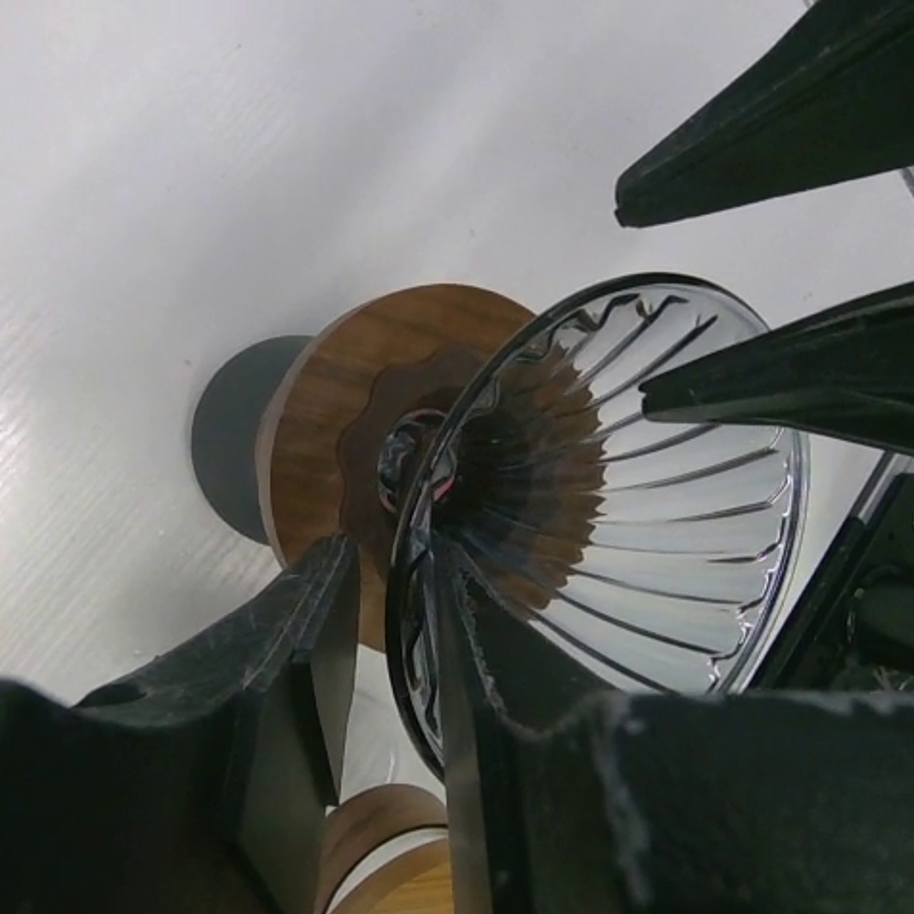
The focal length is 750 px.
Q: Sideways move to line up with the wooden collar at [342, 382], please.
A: left: 14 millimetres
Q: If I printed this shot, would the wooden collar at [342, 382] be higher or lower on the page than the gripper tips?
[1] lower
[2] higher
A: [2]
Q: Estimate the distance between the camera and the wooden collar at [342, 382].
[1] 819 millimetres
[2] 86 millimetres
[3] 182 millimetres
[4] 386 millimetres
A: [3]
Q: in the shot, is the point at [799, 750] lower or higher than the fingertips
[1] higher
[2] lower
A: [2]
